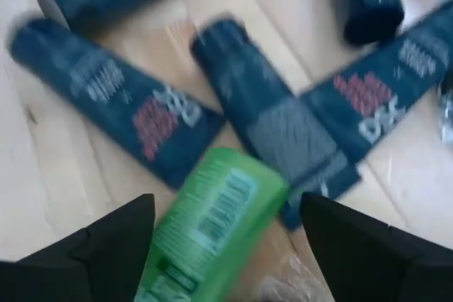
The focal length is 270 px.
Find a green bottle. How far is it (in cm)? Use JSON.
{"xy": [233, 194], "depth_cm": 10.2}
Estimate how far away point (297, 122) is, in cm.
12.5
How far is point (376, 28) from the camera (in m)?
0.143
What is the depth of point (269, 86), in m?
0.124
